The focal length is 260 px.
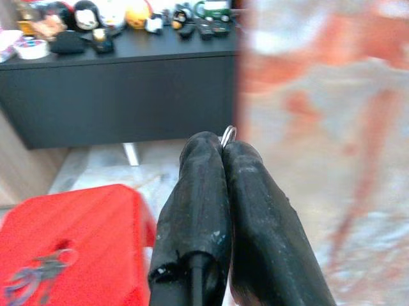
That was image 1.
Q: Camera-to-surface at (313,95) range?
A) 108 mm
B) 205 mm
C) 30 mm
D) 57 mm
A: B
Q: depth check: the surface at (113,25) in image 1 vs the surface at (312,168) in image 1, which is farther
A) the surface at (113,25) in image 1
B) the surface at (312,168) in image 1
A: A
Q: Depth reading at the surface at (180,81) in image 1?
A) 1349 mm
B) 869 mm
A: B
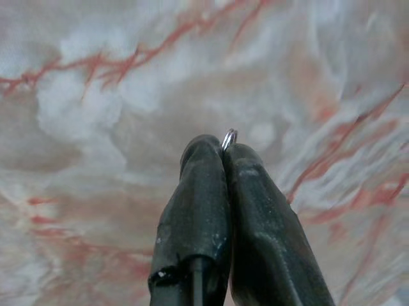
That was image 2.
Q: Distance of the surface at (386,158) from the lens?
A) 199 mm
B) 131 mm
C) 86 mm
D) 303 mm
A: D
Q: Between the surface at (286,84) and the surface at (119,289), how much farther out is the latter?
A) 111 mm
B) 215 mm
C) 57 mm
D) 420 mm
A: A
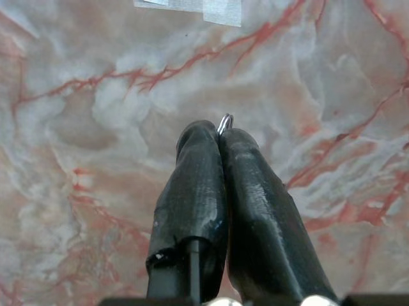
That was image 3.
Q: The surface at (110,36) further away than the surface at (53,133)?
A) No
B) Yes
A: A
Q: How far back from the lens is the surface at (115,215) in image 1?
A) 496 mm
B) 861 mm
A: A
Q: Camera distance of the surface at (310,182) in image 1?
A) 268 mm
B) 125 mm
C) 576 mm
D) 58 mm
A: A
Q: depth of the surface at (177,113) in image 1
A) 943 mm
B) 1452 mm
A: A
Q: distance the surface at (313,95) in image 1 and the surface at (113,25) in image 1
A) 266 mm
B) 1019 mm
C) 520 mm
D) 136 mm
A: B
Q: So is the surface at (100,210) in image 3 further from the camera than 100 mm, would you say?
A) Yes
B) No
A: A
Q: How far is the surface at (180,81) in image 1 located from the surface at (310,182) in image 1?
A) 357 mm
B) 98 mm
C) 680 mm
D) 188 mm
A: C
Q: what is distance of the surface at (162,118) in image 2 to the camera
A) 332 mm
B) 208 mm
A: B
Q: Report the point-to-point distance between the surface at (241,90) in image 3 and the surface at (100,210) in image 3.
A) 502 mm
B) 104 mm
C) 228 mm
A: C
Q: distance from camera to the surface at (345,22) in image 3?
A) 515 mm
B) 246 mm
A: B
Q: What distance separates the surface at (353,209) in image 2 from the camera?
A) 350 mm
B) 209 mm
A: A
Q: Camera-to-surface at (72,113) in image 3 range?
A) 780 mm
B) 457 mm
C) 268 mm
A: C
